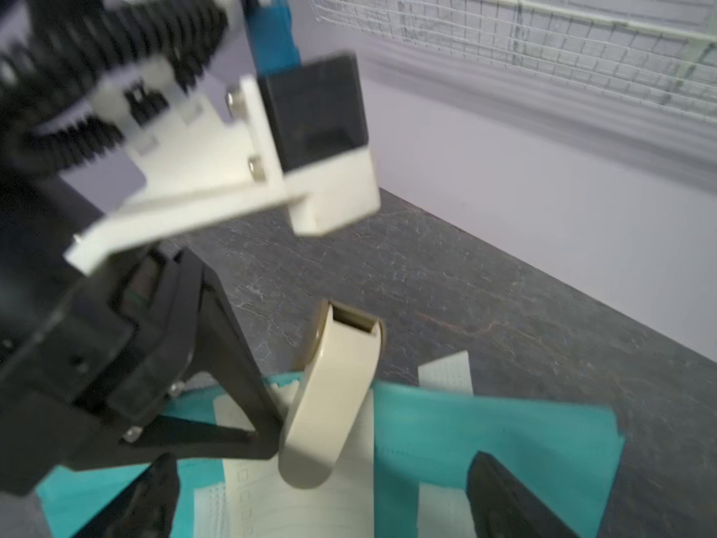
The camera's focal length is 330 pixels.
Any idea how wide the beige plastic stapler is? 0.025 m
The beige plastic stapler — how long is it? 0.071 m
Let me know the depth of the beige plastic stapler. 0.126 m
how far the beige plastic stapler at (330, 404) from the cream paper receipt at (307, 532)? 0.060 m
